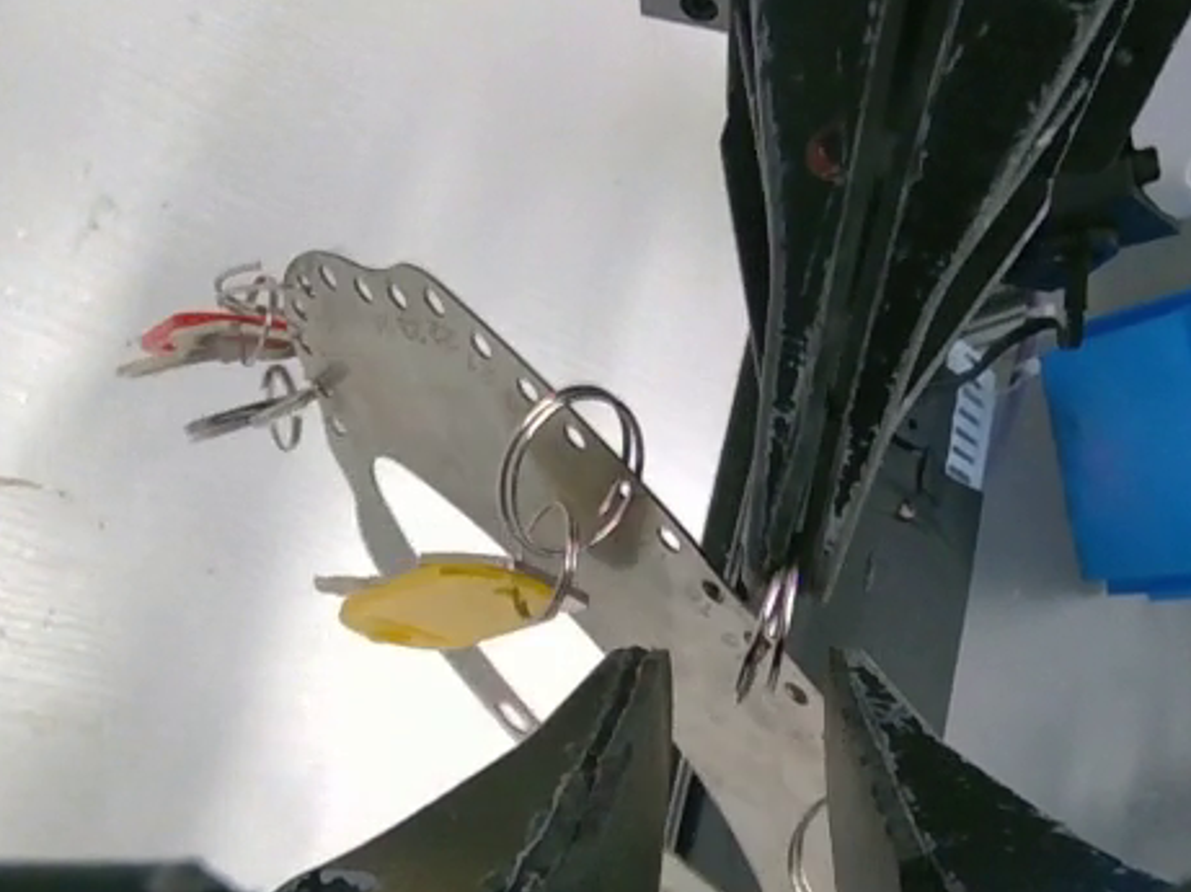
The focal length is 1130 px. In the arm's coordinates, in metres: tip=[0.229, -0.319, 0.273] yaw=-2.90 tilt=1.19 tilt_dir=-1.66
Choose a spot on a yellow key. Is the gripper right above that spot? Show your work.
Yellow key: at (455, 601)
Spot straight below the gripper: (238, 716)
Offset right in the picture ~ -0.019 m (measured in the arm's xy plane; from this camera angle, the point appears right of the landing spot)
Offset up in the picture ~ 0.013 m
Picture right, in the arm's axes = (cos(yaw), sin(yaw)) = (cos(-2.90), sin(-2.90)) = (-0.971, -0.239)
Picture up, in the arm's axes = (-sin(yaw), cos(yaw)) = (0.239, -0.971)
Move = offset right * picture right + offset up * picture up = -0.019 * (-0.971, -0.239) + 0.013 * (0.239, -0.971) = (0.022, -0.008) m
Goal = tip + move = (0.229, -0.319) + (0.022, -0.008) = (0.251, -0.327) m
Length of the move = sqrt(0.022**2 + (-0.008)**2) = 0.023 m
Lined up (within 0.02 m)? 0.023 >= 0.02, so no
